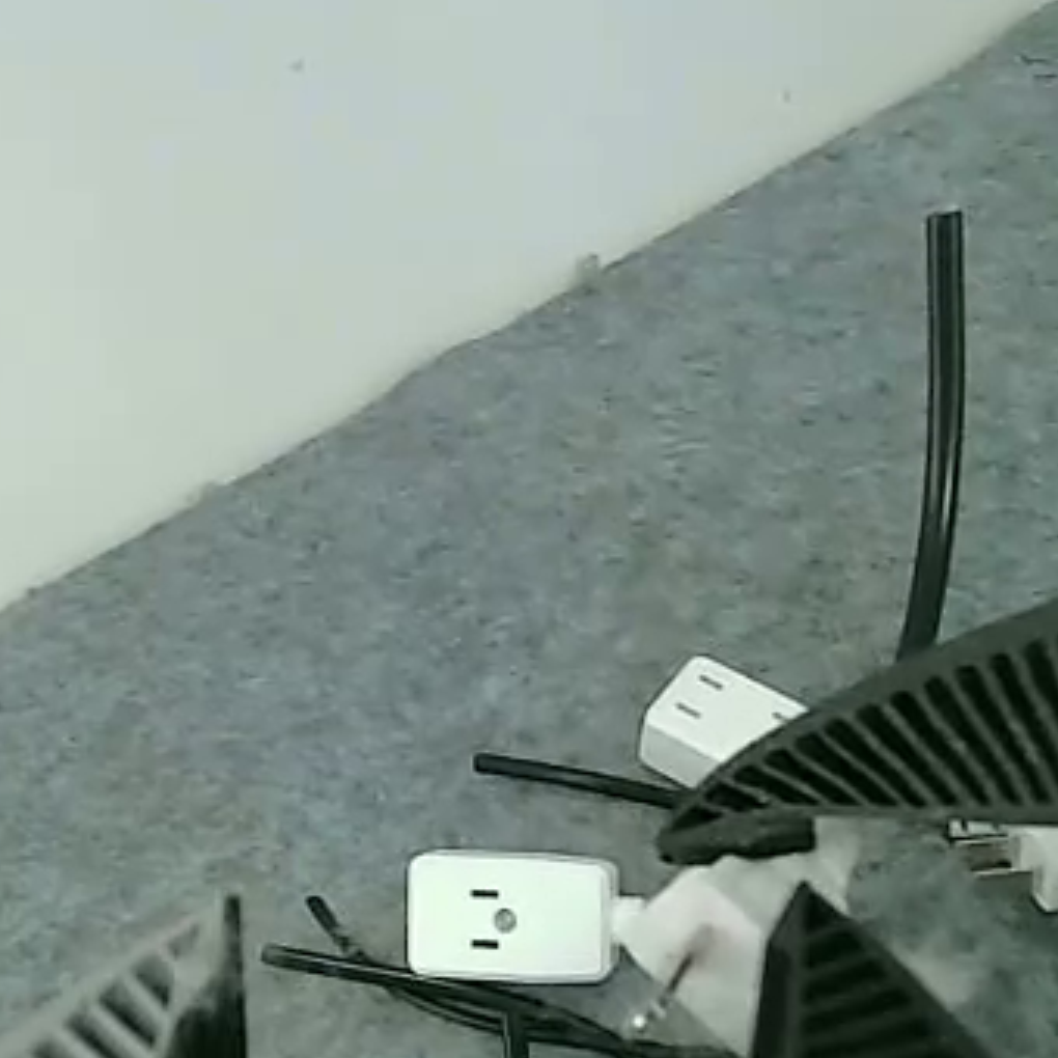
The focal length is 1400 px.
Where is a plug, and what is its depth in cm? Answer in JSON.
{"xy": [714, 711], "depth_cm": 36.6}
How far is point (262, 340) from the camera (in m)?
0.521
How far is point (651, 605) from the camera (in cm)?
43.5
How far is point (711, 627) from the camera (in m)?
0.423
